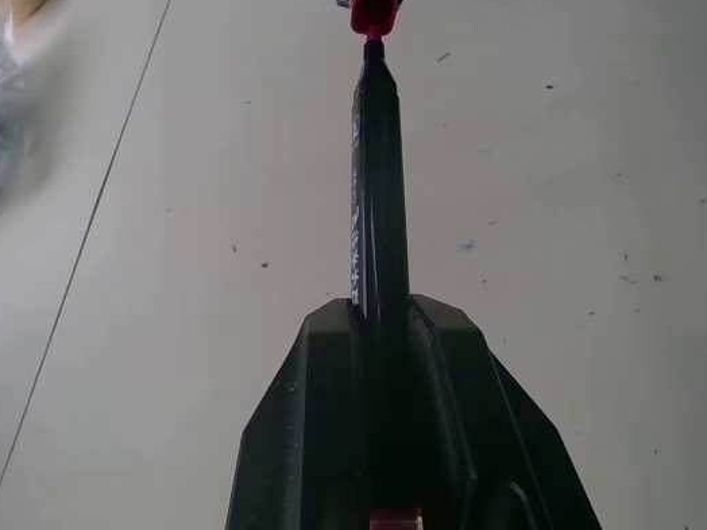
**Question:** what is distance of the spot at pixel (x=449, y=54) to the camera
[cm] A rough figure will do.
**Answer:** Maybe 23 cm.

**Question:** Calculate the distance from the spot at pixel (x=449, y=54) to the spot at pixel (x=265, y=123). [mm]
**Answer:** roughly 92 mm

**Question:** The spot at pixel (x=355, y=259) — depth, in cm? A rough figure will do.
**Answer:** Close to 10 cm.

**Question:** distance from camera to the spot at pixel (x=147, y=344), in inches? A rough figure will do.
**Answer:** I'd estimate 9 in.

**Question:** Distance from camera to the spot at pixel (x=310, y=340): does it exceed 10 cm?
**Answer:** Nope.

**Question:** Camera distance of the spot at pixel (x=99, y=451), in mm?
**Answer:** It's 198 mm away.

